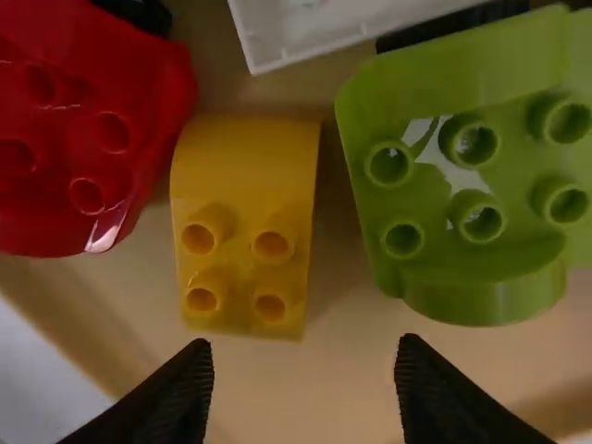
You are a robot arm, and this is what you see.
Suppose a robot labels objects in order along a horizontal pass, and the red block located at (92, 125) gets an earlier label than the larger green block located at (463, 176). Did it start at the left or right? Format: JSON
Answer: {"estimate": "left"}
Which way, left or right in the image, would the larger green block located at (463, 176) be shoved if the red block located at (92, 125) were pushed straight into it? Format: JSON
Answer: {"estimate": "right"}
